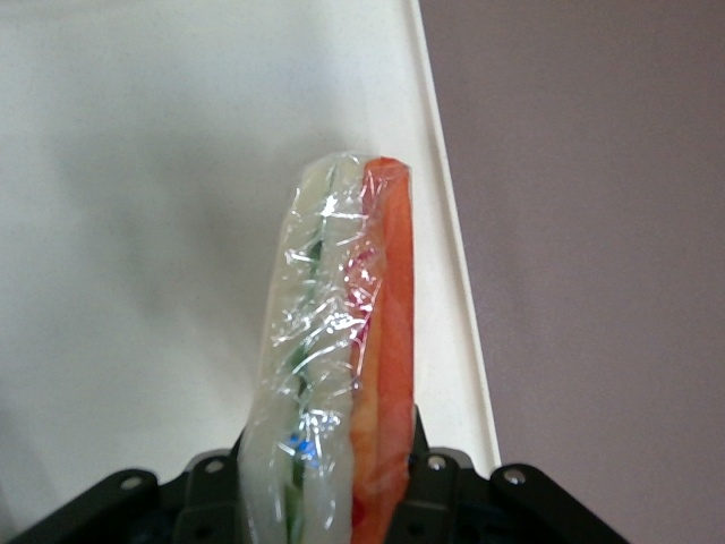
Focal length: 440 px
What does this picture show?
A black gripper is at a long item in clear plastic wrap, with pale, green and orange-red parts, above a white tray-like surface.
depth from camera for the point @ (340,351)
11.6 cm
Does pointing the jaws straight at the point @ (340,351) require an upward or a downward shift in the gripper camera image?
up
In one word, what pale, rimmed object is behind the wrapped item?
Tray
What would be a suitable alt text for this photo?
A colourful, plastic-wrapped item between black gripper fingers.
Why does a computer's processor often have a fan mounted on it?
The fan carries heat away so that the processor doesn't overheat.
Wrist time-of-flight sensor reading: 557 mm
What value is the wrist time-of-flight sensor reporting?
557 mm
